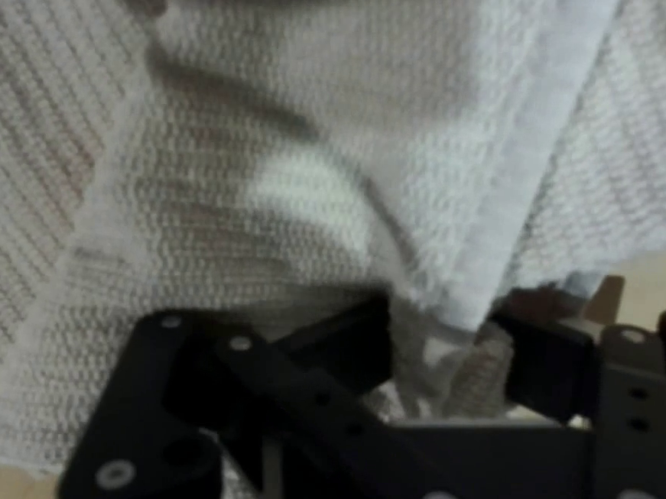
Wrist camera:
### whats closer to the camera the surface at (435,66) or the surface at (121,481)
surface at (121,481)

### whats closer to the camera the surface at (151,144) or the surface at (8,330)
surface at (151,144)

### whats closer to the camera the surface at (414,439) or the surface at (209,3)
surface at (414,439)

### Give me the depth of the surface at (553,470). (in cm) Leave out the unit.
8.7

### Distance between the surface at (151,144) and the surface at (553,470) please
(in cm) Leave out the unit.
9.9

